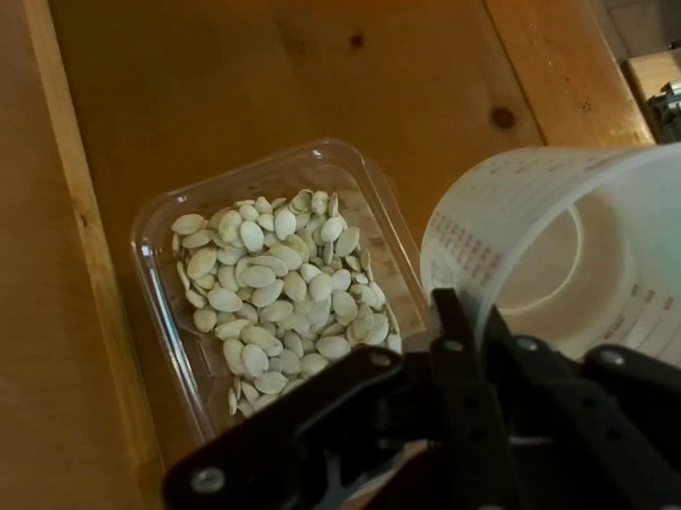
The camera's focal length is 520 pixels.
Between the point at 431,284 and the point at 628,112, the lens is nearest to the point at 431,284.
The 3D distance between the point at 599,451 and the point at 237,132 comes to 33.6 centimeters.
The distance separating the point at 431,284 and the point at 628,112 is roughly 28.8 centimeters.
